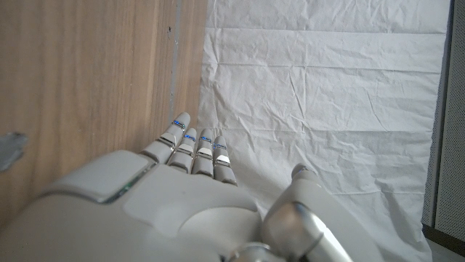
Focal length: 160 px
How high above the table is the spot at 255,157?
19.9cm
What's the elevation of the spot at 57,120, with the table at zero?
0.0cm
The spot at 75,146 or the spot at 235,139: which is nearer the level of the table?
the spot at 75,146
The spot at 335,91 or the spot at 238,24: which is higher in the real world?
the spot at 335,91
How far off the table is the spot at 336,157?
48.2cm
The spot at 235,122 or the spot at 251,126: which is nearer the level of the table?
the spot at 235,122
